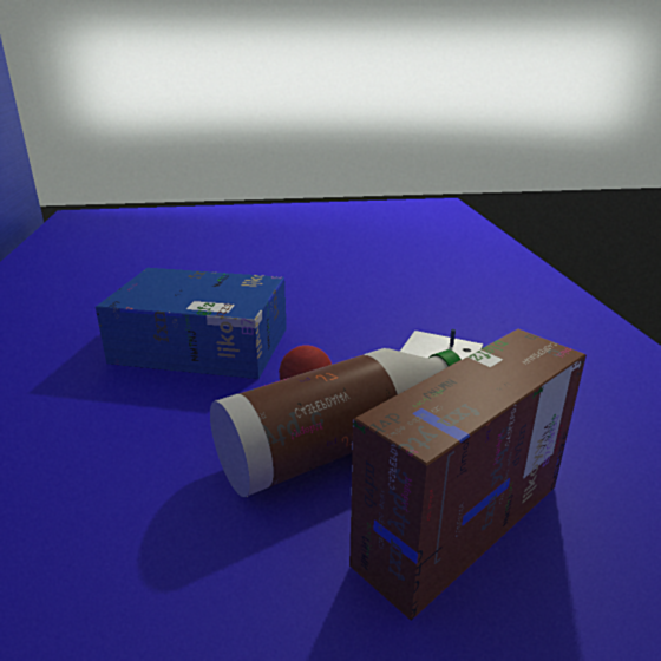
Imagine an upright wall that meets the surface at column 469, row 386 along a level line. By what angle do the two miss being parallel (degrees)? 90
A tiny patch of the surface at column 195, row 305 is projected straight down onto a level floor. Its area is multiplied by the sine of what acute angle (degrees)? 90
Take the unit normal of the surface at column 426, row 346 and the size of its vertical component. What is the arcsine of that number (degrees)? 90
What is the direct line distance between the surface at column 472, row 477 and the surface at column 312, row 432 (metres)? 0.11
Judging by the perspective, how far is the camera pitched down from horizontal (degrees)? 27
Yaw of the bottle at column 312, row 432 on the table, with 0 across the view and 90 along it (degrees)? 32
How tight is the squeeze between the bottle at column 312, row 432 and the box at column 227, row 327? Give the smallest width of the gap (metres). 0.08
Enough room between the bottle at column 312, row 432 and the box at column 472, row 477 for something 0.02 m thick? Yes.
